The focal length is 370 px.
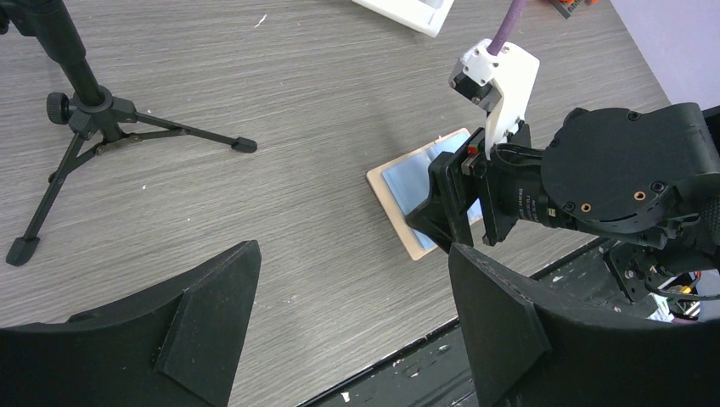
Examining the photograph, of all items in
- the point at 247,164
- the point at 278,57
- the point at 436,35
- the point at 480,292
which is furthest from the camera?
the point at 436,35

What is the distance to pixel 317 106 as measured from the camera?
0.391 meters

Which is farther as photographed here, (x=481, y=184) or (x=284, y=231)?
(x=284, y=231)

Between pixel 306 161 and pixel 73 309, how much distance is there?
8.72 inches

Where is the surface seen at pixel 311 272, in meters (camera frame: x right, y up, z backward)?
(-0.045, -0.062, -0.336)

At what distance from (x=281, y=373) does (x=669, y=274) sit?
1.674 ft

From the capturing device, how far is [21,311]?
0.256 m

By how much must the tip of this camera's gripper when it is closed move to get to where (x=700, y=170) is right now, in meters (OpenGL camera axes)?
(0.145, 0.032, -0.002)

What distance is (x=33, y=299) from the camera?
10.25 inches

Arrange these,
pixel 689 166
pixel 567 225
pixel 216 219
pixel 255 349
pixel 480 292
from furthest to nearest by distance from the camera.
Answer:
pixel 216 219 → pixel 255 349 → pixel 567 225 → pixel 689 166 → pixel 480 292

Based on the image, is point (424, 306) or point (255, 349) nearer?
point (255, 349)

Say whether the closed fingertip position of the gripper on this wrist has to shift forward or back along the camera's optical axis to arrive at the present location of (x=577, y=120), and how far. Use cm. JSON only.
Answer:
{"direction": "forward", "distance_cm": 3.6}

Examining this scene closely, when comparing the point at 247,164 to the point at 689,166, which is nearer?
the point at 689,166

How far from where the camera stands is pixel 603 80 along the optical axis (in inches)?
23.46

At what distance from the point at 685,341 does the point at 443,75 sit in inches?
18.47

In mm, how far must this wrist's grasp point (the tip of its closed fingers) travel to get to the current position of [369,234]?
219

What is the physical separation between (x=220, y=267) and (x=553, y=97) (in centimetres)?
56.3

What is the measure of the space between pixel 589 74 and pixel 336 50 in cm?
43.2

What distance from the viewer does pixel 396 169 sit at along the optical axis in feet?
1.293

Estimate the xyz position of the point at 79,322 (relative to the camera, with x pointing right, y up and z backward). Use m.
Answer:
(-0.051, -0.021, -0.065)

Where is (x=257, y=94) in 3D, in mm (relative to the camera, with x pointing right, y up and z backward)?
(-104, 112, -371)

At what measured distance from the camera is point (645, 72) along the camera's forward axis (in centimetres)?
65.1

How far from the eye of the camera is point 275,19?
40.6 cm

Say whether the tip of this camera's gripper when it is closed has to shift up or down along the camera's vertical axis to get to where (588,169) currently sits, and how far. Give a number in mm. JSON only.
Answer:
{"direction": "up", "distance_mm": 36}

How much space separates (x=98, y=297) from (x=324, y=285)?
0.578ft

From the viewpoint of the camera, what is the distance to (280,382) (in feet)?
0.983

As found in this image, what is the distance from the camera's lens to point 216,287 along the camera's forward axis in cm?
10.5
